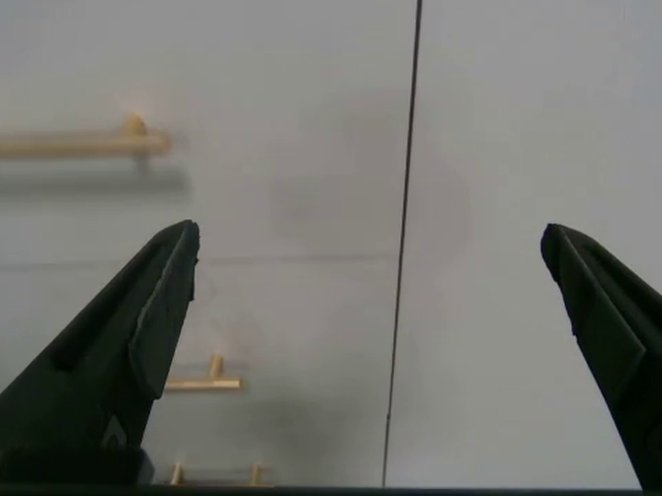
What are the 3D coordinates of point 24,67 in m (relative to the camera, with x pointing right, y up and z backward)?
(-0.161, 0.095, -0.239)

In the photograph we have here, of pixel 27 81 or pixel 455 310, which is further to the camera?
pixel 455 310

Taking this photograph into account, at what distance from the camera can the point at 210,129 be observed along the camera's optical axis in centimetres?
27.1

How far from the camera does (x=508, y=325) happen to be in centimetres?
43.1

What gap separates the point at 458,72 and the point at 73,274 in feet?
1.009

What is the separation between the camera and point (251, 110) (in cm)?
26.4

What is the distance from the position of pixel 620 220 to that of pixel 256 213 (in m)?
0.276

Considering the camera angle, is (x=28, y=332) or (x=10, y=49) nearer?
(x=10, y=49)

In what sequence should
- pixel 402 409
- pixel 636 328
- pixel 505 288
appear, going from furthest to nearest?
1. pixel 402 409
2. pixel 505 288
3. pixel 636 328

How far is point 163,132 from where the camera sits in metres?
0.270

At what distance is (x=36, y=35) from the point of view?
9.02 inches

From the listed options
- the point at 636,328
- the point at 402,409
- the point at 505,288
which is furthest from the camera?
the point at 402,409

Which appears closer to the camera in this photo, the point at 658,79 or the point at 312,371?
the point at 658,79

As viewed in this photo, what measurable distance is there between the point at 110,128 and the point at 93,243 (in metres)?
0.099

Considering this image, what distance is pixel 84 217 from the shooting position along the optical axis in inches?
12.18

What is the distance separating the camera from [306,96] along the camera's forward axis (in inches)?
10.25

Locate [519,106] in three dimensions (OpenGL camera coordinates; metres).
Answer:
(0.115, 0.087, -0.272)

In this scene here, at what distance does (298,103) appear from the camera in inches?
10.34

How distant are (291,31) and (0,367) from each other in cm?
41.3

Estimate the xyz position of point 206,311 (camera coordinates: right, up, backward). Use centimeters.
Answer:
(-10.5, -5.4, -38.6)

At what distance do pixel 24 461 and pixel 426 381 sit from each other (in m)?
0.472

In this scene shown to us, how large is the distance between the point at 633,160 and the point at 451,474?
22.48 inches

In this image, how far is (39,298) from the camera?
1.194 ft
